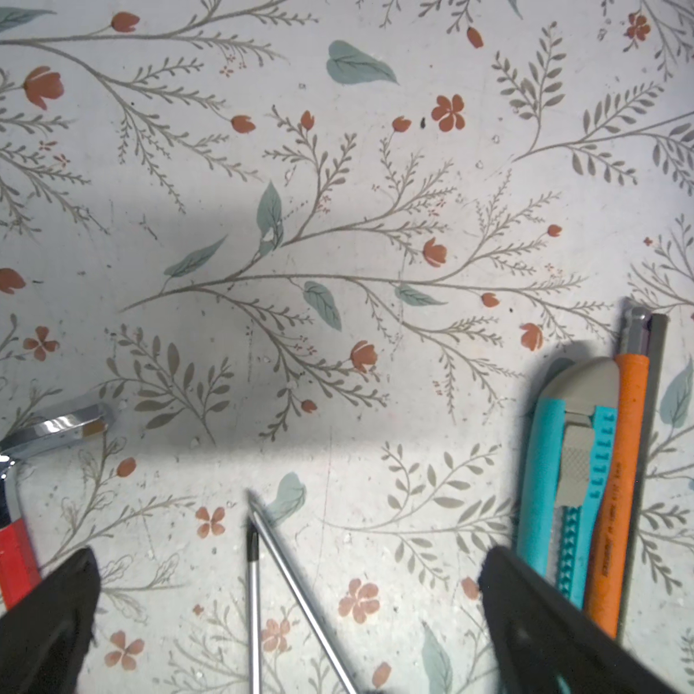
Input: Must the teal utility knife at (568, 458) go left or right to be in the horizontal centre of the picture?
Output: Left
Input: Would the fingertips end up short of the teal utility knife at (568, 458) if the gripper moved forward exactly 2.6 centimeters? Reply YES or NO.
Output: YES
